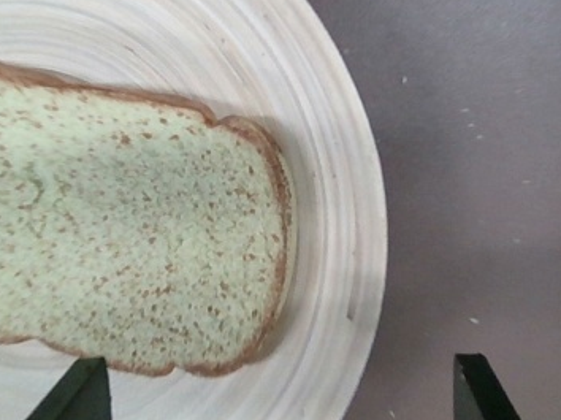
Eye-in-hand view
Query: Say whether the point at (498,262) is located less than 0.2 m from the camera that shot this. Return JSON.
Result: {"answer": false}
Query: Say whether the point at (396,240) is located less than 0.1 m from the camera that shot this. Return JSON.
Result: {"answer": false}
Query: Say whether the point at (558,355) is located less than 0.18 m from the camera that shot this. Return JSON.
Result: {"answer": false}
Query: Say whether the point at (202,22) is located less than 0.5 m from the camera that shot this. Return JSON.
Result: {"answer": true}
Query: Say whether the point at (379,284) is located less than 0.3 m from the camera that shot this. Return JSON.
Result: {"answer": true}
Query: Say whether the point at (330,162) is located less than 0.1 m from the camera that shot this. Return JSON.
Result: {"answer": false}
